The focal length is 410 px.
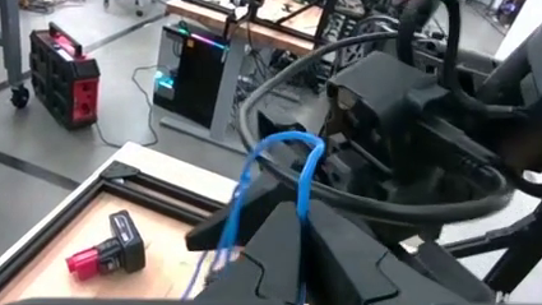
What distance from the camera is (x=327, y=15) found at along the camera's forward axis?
2131 mm

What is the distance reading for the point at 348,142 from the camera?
23.6 centimetres

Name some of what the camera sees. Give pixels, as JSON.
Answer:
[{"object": "strand", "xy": [306, 185]}]

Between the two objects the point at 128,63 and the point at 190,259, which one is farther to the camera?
the point at 128,63

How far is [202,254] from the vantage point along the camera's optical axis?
0.73 m

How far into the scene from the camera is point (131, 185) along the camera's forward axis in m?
0.81

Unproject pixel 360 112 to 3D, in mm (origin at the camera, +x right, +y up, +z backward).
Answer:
(44, 20, -208)

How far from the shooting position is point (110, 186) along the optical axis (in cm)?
78.5

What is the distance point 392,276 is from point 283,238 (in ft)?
0.08

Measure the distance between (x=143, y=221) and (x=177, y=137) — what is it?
5.599 ft

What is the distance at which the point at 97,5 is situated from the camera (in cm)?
391.0

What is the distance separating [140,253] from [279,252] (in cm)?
61.6

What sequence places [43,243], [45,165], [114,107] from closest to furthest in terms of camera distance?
[43,243], [45,165], [114,107]

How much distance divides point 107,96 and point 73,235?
6.889 ft

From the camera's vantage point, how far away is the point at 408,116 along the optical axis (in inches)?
7.64

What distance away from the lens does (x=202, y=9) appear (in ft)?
6.78

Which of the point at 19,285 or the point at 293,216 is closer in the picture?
the point at 293,216

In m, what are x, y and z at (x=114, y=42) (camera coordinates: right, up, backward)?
(-1.277, 0.892, -3.297)
